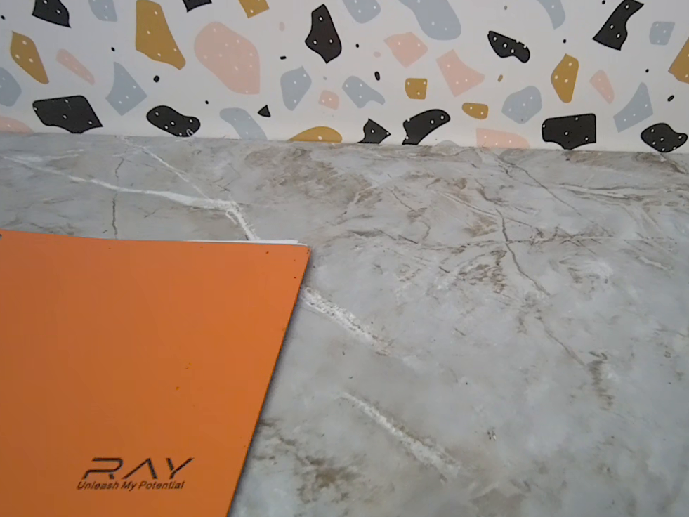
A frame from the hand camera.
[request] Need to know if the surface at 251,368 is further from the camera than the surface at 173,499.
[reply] Yes
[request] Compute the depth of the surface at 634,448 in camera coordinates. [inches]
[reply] 7.4
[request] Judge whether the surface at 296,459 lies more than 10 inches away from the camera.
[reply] No
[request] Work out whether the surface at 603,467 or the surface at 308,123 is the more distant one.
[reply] surface at 308,123
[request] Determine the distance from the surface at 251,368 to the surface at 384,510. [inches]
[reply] 4.0
